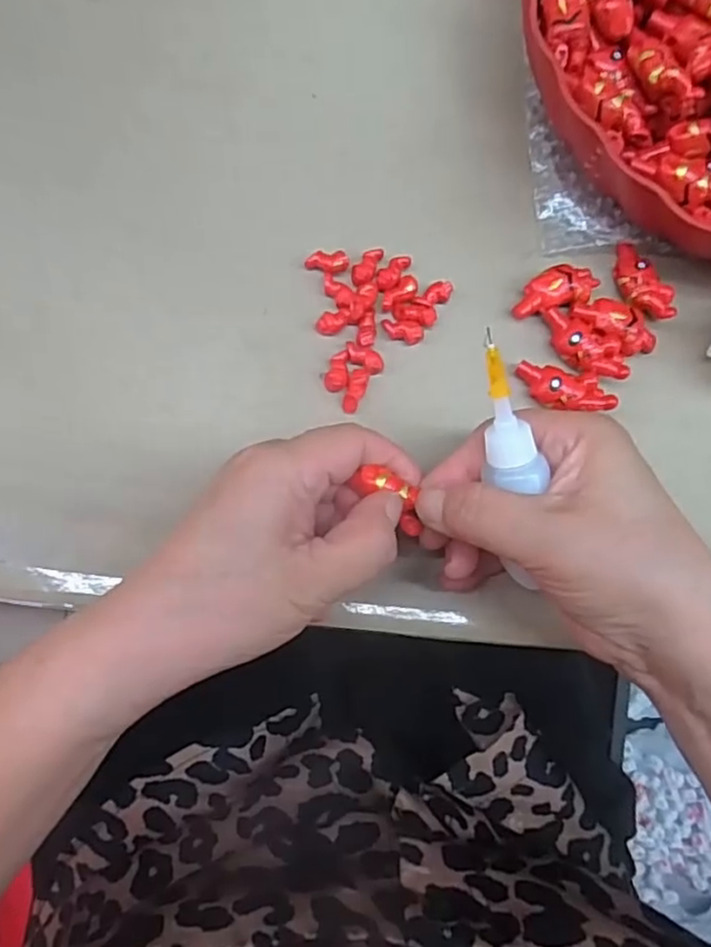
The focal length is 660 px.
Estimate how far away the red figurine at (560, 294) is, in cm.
29.4
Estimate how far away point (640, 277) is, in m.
0.293
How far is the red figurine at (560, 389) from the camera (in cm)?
28.5
